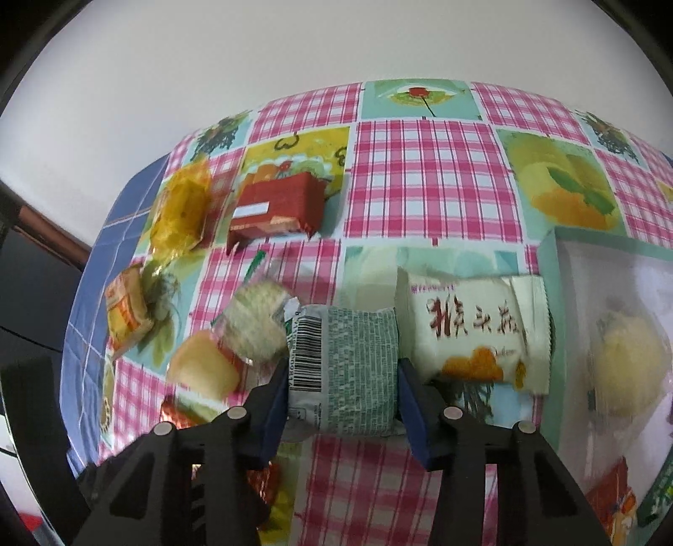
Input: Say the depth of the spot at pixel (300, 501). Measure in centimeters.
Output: around 12 centimeters
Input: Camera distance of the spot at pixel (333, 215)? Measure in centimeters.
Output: around 18 centimeters
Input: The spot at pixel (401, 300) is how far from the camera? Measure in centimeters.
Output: around 14 centimeters
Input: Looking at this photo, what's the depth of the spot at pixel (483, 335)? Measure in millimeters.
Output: around 111 millimeters
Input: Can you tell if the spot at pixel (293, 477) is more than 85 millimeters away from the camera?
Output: yes
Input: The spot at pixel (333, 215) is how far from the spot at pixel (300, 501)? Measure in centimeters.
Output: around 20 centimeters
